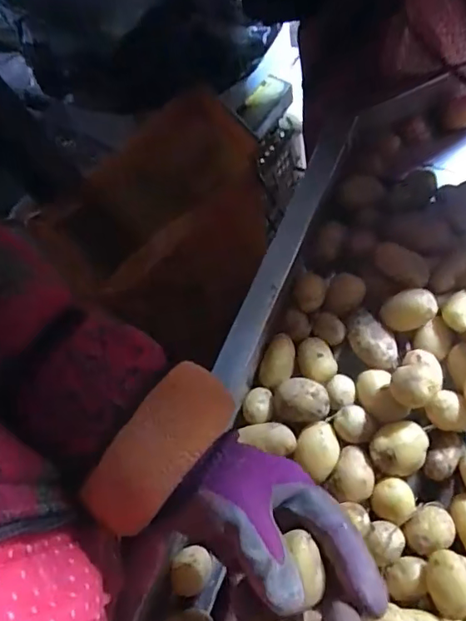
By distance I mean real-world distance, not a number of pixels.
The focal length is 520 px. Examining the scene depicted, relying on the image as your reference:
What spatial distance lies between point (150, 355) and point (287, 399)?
0.142m

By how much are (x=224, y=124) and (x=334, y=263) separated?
336mm

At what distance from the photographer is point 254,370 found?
43.3cm

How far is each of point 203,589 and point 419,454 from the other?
0.193 m

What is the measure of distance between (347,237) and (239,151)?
0.294m

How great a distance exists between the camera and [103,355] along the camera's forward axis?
0.298 m

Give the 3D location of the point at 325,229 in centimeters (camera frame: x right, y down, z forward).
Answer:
(9.0, -7.6, 48.5)

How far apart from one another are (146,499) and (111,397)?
0.058 metres

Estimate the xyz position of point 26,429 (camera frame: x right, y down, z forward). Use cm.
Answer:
(-10.5, 6.2, 27.7)

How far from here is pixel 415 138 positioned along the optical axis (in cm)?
52.4

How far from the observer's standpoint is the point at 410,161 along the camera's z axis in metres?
0.534

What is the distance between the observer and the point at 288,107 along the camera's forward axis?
1.086m

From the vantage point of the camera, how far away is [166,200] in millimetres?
1048

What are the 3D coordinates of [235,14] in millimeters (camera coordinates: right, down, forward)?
(10, -468, 833)

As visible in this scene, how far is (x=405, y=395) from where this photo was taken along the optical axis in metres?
0.380

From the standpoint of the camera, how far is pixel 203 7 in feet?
2.679

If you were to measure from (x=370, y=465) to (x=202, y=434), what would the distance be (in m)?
0.171

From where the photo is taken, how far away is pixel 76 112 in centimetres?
83.3
